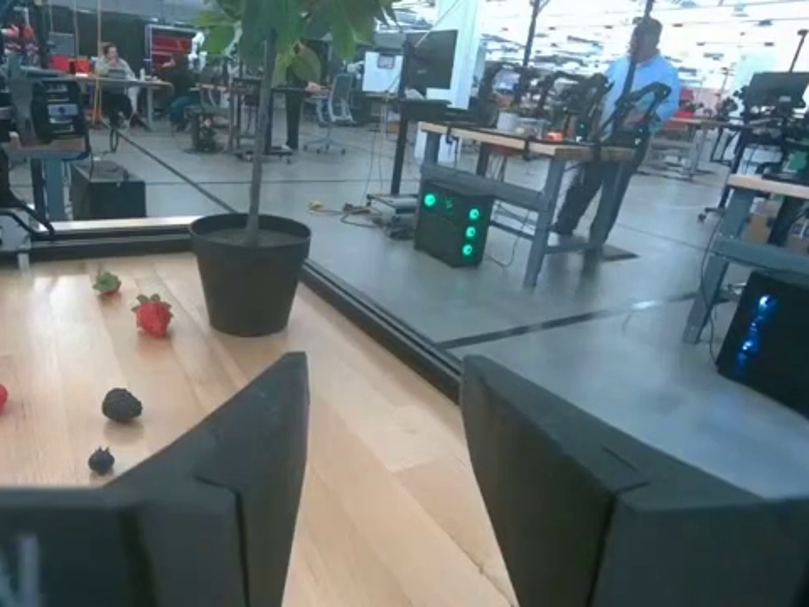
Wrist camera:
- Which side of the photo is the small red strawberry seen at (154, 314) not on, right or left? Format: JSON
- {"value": "right"}
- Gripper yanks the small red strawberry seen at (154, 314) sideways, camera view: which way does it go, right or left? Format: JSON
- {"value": "right"}
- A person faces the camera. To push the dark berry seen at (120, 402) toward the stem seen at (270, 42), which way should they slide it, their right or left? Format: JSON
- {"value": "left"}
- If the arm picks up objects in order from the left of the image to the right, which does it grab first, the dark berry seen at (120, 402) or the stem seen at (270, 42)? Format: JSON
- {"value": "the dark berry"}
